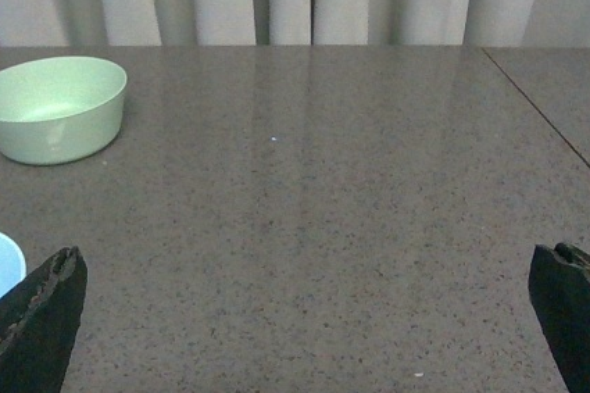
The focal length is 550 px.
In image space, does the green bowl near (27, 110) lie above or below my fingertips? above
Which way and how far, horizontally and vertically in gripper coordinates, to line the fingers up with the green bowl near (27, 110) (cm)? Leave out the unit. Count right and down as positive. (-20.0, 15.2)
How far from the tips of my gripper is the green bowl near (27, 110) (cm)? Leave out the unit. 42.9
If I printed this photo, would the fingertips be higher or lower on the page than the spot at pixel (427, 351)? higher
